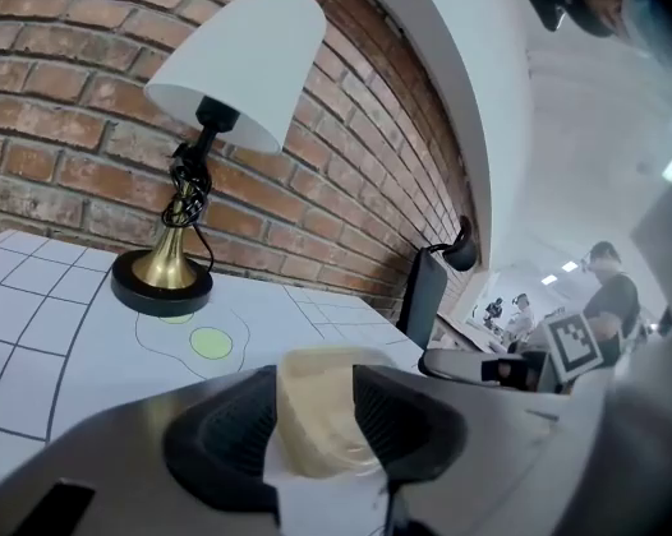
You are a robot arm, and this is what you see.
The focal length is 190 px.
Relative to the camera, the spot at (372, 276) sits at a depth of 678 mm.
In this image, the depth of the spot at (404, 229) is roughly 671 mm.
Along the optical axis, the spot at (162, 195) is offset behind the spot at (203, 345) by 50 mm.
Between the spot at (473, 207) and the spot at (226, 357), the greater distance from the camera belongs to the spot at (473, 207).
From the spot at (473, 207) to the spot at (162, 139) it is 1412 mm.
From the spot at (162, 195) to the spot at (203, 345) it is 233 mm.
